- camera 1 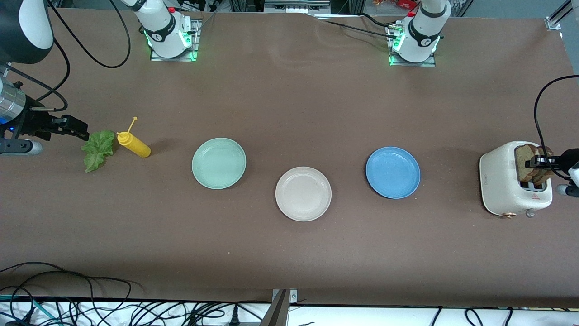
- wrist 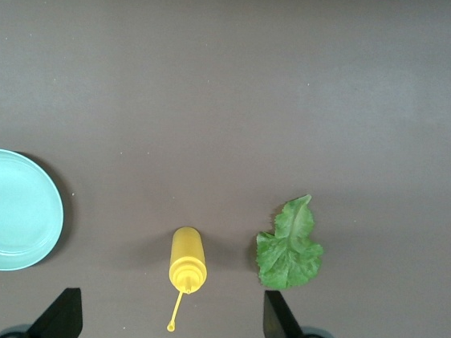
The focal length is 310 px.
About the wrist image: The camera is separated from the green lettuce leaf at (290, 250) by 0.53 meters.
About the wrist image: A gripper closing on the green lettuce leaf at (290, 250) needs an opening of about 0.09 meters.
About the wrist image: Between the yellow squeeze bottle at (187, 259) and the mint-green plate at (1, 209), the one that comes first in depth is the yellow squeeze bottle.
